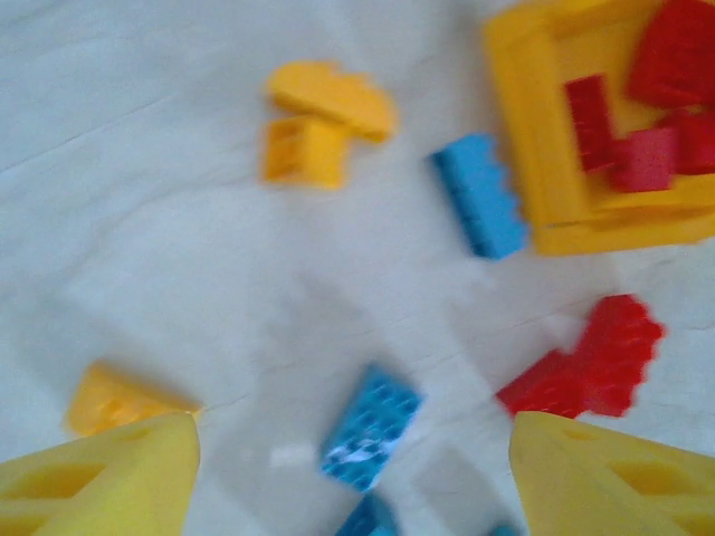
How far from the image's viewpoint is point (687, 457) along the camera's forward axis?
0.069m

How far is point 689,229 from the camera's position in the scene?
18.2 centimetres

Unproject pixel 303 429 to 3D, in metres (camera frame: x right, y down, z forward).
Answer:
(-0.027, 0.092, 0.251)

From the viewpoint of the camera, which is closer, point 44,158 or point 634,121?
point 44,158

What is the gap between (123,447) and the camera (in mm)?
74

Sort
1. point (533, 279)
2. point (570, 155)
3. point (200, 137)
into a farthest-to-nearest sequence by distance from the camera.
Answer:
point (533, 279) → point (200, 137) → point (570, 155)

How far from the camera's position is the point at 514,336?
0.259 m

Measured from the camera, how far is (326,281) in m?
0.244

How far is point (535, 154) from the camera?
0.212m

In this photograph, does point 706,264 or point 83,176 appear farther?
point 706,264

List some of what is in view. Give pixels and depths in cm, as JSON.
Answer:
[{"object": "yellow-orange bin", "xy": [536, 134], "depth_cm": 21.0}]

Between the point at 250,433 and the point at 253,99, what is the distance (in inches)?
7.23

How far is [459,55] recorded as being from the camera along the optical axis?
9.44 inches

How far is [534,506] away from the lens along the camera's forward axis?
0.273 feet

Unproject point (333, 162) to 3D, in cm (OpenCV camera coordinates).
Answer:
(-0.9, -5.4, 22.1)

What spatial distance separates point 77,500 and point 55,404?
8.62 inches

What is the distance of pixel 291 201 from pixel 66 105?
0.123 meters

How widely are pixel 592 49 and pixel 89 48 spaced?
26.8 centimetres
